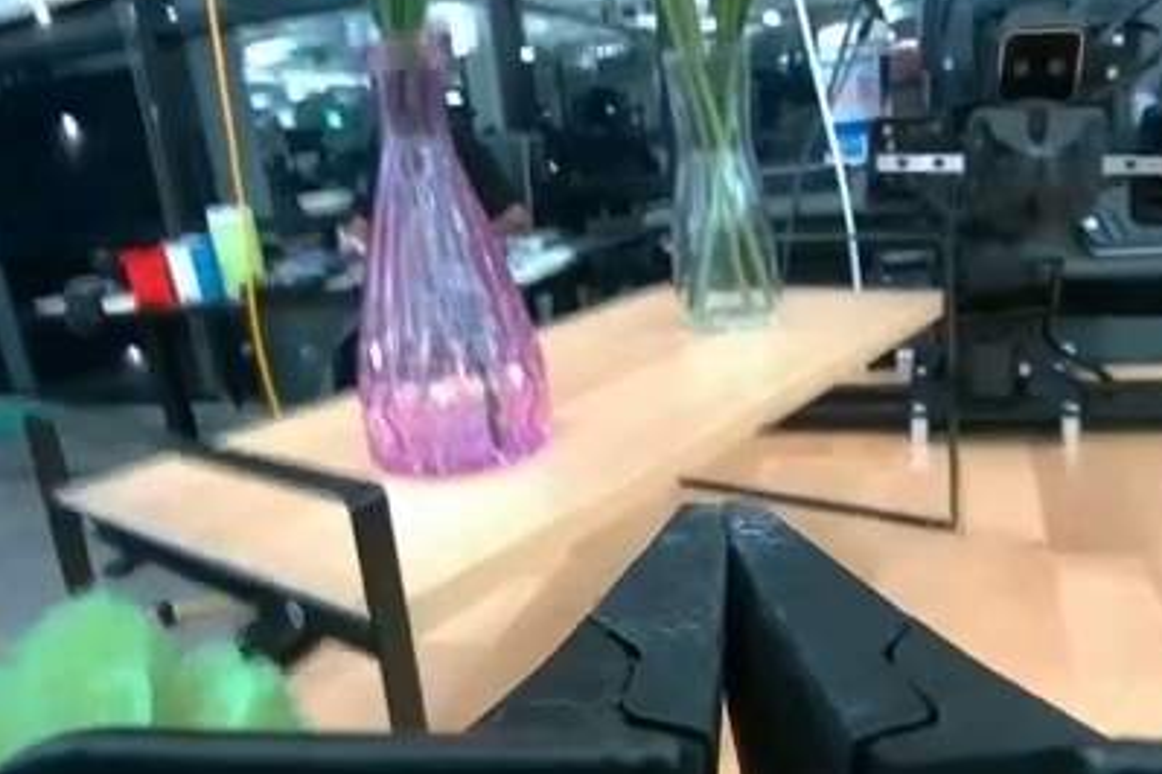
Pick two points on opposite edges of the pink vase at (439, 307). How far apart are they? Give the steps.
True size ≈ 14.7 cm
Opposite edges: (395, 43), (467, 473)
Apparent size = √((467 − 395)² + (473 − 43)²) = 436 px
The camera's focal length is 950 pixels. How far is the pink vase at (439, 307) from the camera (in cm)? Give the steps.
Depth = focal length × true size / apparent size = 950 × 14.7 / 436 = 32.0 cm
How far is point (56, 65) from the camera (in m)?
3.927
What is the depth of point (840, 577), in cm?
8.5
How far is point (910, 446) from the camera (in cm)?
72.3
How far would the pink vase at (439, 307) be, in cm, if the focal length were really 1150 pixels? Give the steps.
Depth = focal length × true size / apparent size = 1150 × 14.7 / 436 = 38.8 cm
